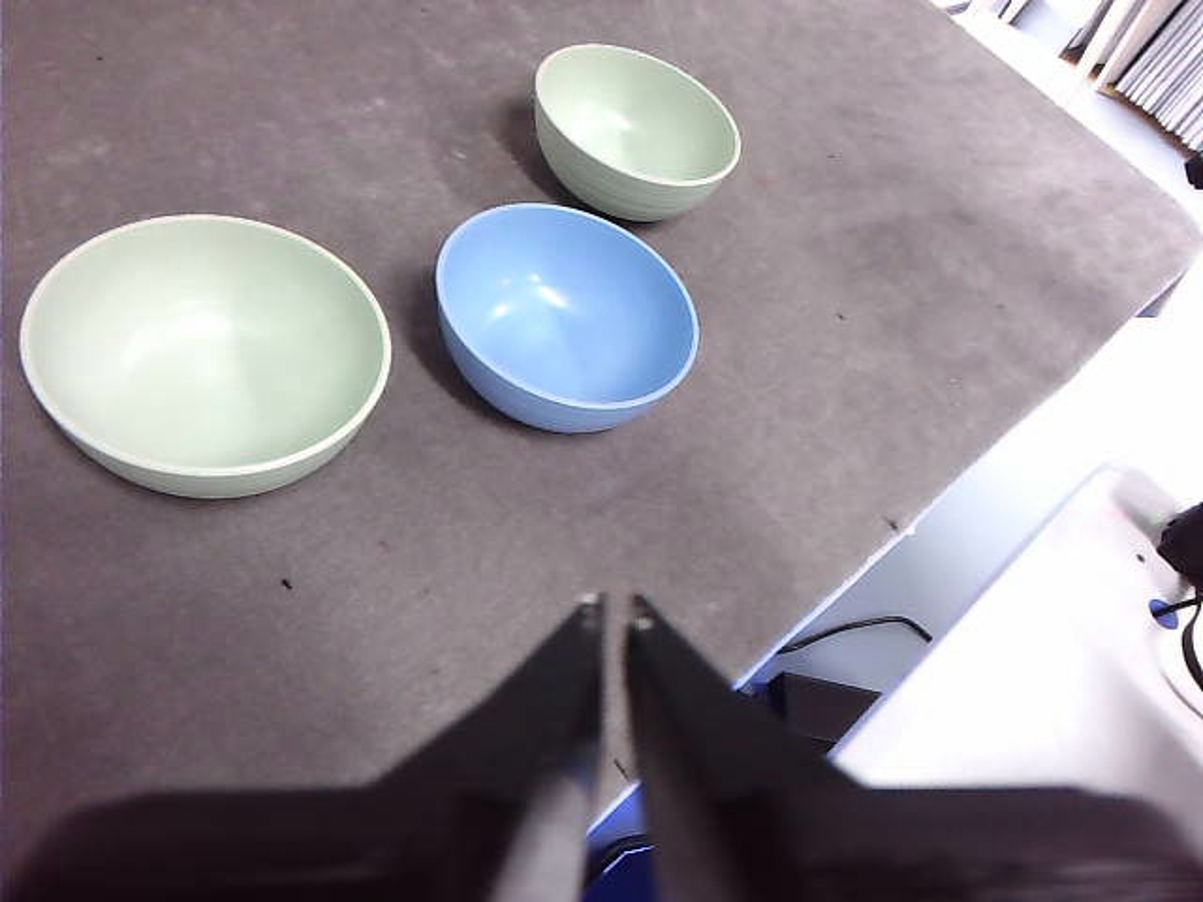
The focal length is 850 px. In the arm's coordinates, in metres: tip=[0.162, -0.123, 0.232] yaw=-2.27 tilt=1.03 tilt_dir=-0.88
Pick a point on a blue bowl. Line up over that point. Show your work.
Blue bowl: pixel (566, 318)
Where the gripper would land: (435, 896)
Offset right in the image: about 0.038 m
Offset up in the image: about 0.296 m
Image right, in the arm's axes = (cos(yaw), sin(yaw)) = (cos(-2.27), sin(-2.27)) = (-0.644, -0.765)
Image up, in the arm's axes = (-sin(yaw), cos(yaw)) = (0.765, -0.644)
Move = offset right * image right + offset up * image up = 0.038 * (-0.644, -0.765) + 0.296 * (0.765, -0.644) = (0.202, -0.220) m
Goal = tip + move = (0.162, -0.123) + (0.202, -0.220) = (0.364, -0.343) m
Length of the move = sqrt(0.202^2 + (-0.220)^2) = 0.299 m
Lined up before moving (within 0.02 m)? 0.299 >= 0.02, so no
